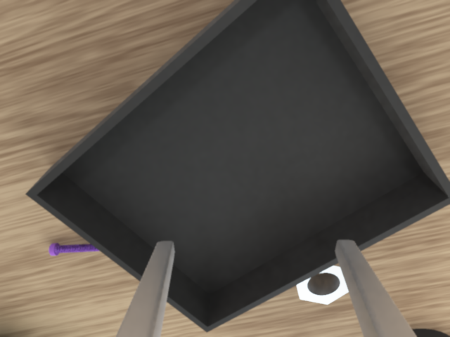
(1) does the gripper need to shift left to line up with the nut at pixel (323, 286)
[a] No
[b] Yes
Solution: a
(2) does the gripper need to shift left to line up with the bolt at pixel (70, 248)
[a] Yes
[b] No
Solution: a
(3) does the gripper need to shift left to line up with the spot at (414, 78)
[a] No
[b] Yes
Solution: a
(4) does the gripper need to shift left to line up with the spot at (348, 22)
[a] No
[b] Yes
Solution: a
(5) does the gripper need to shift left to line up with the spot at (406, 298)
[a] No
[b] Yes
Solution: a
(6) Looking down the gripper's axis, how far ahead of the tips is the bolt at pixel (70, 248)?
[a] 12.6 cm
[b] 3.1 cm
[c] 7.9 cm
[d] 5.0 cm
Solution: c
